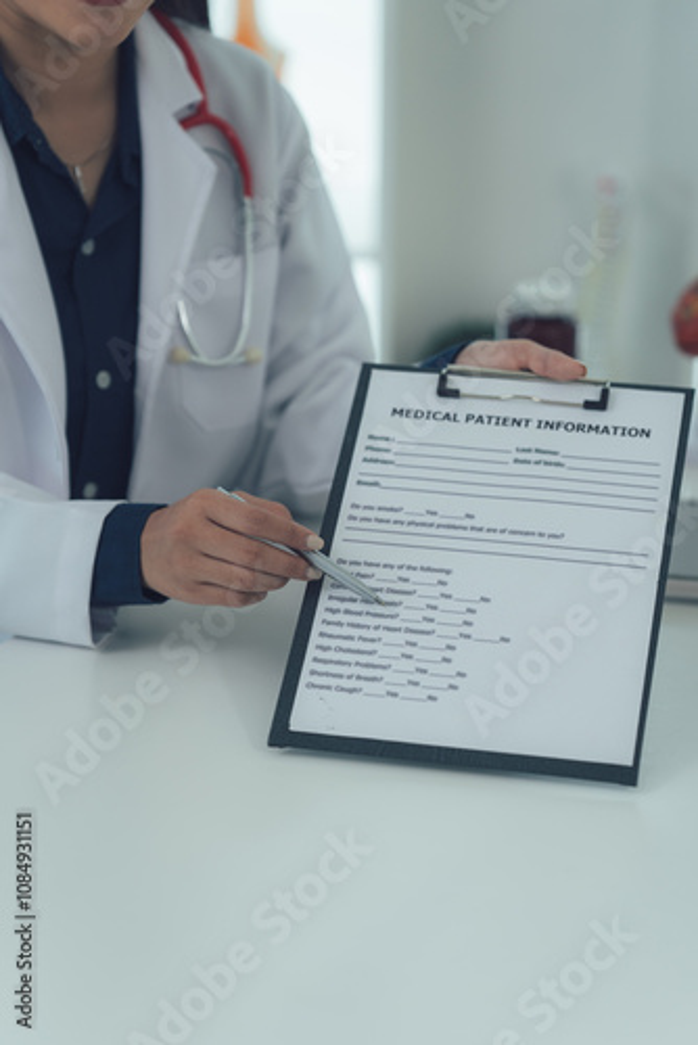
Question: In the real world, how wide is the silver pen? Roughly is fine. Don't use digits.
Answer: One centimetre

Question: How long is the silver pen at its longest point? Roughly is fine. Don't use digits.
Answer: Thirteen centimetres

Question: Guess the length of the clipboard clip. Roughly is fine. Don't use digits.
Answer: Eleven centimetres

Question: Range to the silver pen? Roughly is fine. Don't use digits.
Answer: One hundred twenty-seven centimetres

